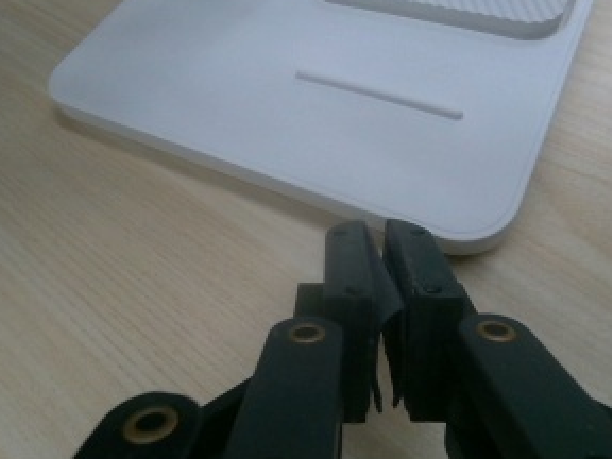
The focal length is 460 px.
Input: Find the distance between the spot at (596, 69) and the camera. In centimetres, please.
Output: It's about 15.4 cm away.
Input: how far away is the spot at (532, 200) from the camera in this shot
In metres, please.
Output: The spot at (532, 200) sits about 0.131 m away.
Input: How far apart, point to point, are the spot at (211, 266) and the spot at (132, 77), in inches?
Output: It comes to 3.1 in.
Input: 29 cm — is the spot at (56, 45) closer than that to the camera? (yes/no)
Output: Yes.
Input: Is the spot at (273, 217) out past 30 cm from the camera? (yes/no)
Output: No.
